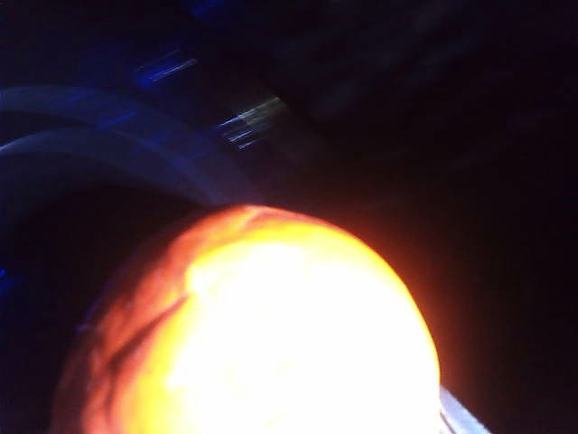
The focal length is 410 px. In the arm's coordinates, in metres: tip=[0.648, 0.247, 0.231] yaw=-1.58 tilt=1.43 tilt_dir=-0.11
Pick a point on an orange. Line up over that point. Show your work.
Orange: pixel (263, 335)
Where the gripper would land: (255, 375)
Error right in the image: about -0.006 m
Error up in the image: about 0.003 m
Image right, in the arm's axes = (cos(yaw), sin(yaw)) = (cos(-1.58), sin(-1.58)) = (-0.009, -1.000)
Image up, in the arm's axes = (-sin(yaw), cos(yaw)) = (1.000, -0.009)
Move = error right * image right + error up * image up = -0.006 * (-0.009, -1.000) + 0.003 * (1.000, -0.009) = (0.003, 0.006) m
New position = tip + move = (0.648, 0.247) + (0.003, 0.006) = (0.651, 0.253) m
Distance to move = sqrt(0.003^2 + 0.006^2) = 0.007 m
Lined up before moving (within 0.02 m)? 0.007 < 0.02, so yes
